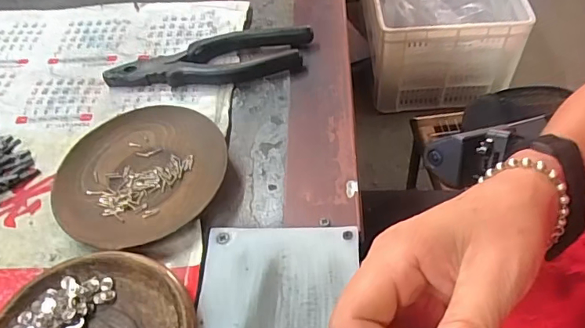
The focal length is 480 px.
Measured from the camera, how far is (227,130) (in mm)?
369

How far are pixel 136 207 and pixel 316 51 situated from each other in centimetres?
19.6

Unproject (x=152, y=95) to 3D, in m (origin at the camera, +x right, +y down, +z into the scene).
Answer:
(-0.113, -0.056, 0.403)

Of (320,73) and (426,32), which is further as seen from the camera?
(426,32)

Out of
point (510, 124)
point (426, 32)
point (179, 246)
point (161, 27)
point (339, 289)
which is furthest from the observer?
point (426, 32)

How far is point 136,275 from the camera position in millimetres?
289

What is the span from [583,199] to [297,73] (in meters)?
0.23

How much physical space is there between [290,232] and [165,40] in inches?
9.52

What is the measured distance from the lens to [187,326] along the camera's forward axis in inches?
10.21

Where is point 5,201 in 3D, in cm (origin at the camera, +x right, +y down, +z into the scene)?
(-20.1, 2.7, 35.1)

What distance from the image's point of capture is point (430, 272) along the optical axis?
0.20 m

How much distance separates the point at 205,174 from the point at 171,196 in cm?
2.7

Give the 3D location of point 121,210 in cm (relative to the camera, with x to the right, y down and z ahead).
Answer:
(-11.3, 3.2, 32.6)

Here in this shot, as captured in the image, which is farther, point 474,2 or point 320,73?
point 474,2

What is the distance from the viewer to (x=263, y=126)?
0.37 metres

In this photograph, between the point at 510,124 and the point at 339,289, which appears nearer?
the point at 339,289

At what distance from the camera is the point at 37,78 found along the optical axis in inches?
16.92

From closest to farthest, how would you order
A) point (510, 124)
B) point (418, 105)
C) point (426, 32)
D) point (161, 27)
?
point (161, 27) → point (510, 124) → point (426, 32) → point (418, 105)

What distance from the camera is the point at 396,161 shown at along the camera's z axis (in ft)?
3.71

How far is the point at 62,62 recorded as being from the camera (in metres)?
0.44

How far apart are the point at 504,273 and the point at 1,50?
18.53 inches

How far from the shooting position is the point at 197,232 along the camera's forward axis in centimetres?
31.2
